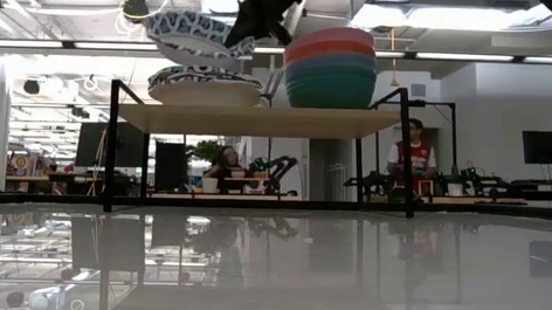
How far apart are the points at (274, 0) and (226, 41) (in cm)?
10.6
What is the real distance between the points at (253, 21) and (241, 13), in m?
0.036
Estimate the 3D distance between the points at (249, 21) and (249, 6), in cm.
2.4
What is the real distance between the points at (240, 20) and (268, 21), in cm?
5.1
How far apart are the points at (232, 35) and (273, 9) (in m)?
0.082
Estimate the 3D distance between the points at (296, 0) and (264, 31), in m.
0.071
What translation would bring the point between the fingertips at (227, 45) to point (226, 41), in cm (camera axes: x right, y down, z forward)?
-0.2, -0.4, -0.6
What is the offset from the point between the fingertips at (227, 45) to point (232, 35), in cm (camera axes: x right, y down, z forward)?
0.9, -1.2, -1.5
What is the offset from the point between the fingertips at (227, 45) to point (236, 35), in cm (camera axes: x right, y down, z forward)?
1.7, -1.0, -2.3
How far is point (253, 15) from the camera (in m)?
0.618
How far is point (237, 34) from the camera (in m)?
0.651
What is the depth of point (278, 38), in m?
0.720
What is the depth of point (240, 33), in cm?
64.8
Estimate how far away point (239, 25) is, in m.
0.653
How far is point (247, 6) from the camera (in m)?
0.626
